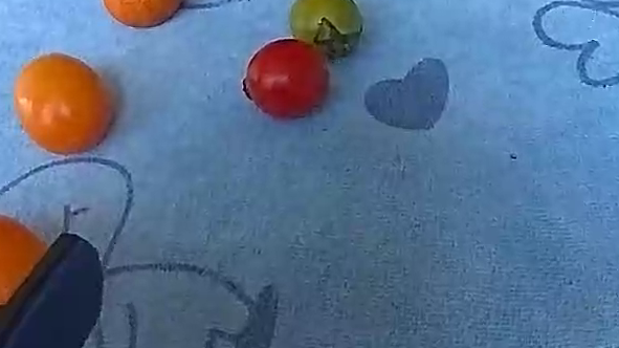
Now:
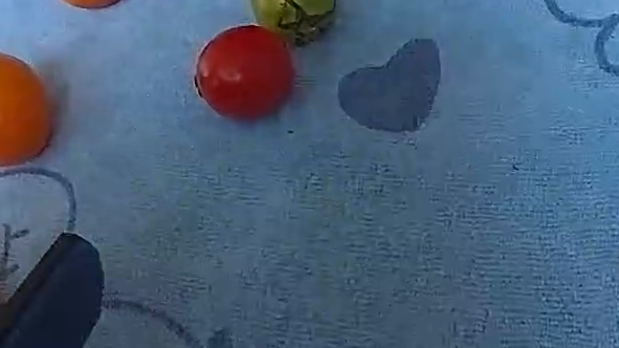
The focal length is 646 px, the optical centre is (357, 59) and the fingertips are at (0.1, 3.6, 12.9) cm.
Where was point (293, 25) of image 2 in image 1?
[327, 42]
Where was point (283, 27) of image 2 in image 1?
[319, 43]
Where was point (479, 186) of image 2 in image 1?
[483, 171]
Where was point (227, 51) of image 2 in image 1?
[272, 61]
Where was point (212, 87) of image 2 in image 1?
[259, 90]
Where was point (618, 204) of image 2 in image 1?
[599, 185]
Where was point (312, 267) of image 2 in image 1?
[347, 235]
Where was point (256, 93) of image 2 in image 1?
[297, 96]
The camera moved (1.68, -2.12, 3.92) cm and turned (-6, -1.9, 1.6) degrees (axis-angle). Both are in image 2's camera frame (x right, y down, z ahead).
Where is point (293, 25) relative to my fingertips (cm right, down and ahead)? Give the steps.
Match in image 1: (327, 42)
Lens distortion: small
Corrected for the turn = (327, 42) rotated by (6, 1.9, -1.6) degrees = (347, -26)
Parallax in x = 347 - 293 = 54 px
Pixels from centre = 347 - 357 = -10 px
Depth = (focal length * move right - pixels from centre * move ahead) / parallax = (646 * 1.68 - (-10) * 3.92) / 54 = (1085.28 - (-39.2)) / 54 = 1124.48 / 54 = 20.8 cm
Right of the camera = (x - centre x) * depth / focal length = (293 - 357) * 20.8 / 646 = -2.1 cm
Down from the camera = (y - centre y) * depth / focal length = (25 - 59) * 20.8 / 646 = -1.1 cm
From the fingertips = (right, down, depth) - fingertips = (-2.1, -1.1, 20.8) - (0.1, 3.6, 12.9) = (-2.2, -4.7, 7.9) cm
Is that point where the fingertips would close? no
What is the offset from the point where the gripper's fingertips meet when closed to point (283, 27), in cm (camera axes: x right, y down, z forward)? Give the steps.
Match in image 1: (319, 43)
Lens distortion: small
Corrected for the turn = (319, 43) rotated by (6, 1.9, -1.6) degrees = (339, -24)
Parallax in x = 339 - 283 = 56 px
Pixels from centre = 339 - 357 = -18 px
Depth = (focal length * move right - pixels from centre * move ahead) / parallax = (646 * 1.68 - (-18) * 3.92) / 56 = (1085.28 - (-70.56)) / 56 = 1155.84 / 56 = 20.6 cm
Right of the camera = (x - centre x) * depth / focal length = (283 - 357) * 20.6 / 646 = -2.4 cm
Down from the camera = (y - centre y) * depth / focal length = (27 - 59) * 20.6 / 646 = -1.0 cm
From the fingertips = (right, down, depth) - fingertips = (-2.4, -1.0, 20.6) - (0.1, 3.6, 12.9) = (-2.5, -4.6, 7.7) cm
Is that point where the fingertips would close? no
